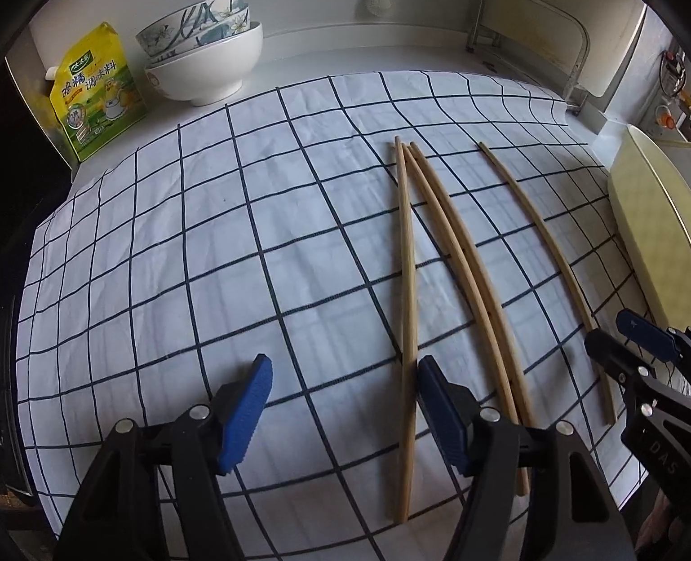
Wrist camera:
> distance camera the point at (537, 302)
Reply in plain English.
The point at (537, 302) sits about 13.5 centimetres away.
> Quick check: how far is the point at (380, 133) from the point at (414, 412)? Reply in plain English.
I'd say 19.4 centimetres.
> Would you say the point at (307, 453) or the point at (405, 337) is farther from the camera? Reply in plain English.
Farther: the point at (405, 337)
